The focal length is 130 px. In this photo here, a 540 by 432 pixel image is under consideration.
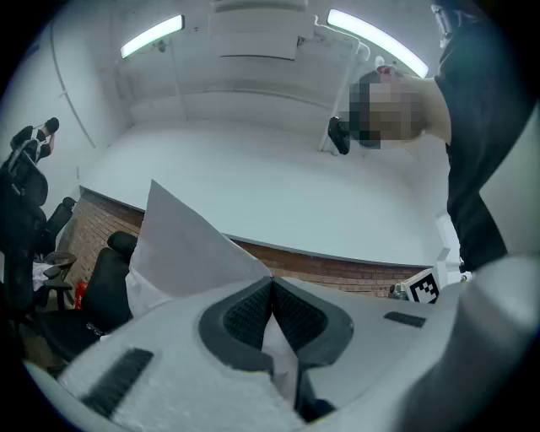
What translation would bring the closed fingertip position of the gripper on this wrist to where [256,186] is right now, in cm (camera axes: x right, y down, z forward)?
(-12.3, -30.5, 98.3)

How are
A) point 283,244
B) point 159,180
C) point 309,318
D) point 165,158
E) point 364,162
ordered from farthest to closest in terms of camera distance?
point 364,162, point 165,158, point 159,180, point 283,244, point 309,318

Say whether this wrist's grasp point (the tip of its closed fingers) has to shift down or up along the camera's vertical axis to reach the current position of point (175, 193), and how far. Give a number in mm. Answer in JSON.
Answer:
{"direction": "up", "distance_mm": 238}

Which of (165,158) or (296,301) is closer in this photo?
(296,301)

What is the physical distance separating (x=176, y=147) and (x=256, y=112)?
1.228 meters

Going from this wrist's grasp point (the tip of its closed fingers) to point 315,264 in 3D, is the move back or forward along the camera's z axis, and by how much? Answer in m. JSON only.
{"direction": "forward", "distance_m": 0.843}

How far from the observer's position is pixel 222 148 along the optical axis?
1.321 meters

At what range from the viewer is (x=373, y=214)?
110.7 centimetres

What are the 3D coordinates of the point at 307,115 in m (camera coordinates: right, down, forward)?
(0.538, -1.435, 1.515)

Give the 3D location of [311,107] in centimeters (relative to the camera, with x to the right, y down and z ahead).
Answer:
(58.1, -149.9, 141.7)

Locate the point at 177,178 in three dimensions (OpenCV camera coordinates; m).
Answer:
(-0.884, -0.347, 1.036)

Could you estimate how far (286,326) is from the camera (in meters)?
0.082

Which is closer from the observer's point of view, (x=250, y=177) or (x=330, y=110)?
(x=250, y=177)

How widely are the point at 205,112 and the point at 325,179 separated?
2132 millimetres

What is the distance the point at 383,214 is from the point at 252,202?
55.12 inches

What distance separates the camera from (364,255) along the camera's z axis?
88.2 cm

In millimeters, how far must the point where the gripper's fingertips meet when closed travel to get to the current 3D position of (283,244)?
773

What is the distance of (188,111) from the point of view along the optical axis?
1.593m

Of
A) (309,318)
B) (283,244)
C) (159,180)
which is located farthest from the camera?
(159,180)

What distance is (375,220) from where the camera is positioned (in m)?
1.072

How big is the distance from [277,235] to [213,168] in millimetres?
889

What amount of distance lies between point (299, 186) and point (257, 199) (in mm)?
425

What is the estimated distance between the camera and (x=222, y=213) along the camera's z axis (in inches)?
36.11

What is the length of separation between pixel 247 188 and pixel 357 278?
124.8cm

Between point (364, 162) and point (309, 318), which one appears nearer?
point (309, 318)

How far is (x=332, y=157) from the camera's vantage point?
150.6 cm

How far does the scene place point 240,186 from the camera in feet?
3.508
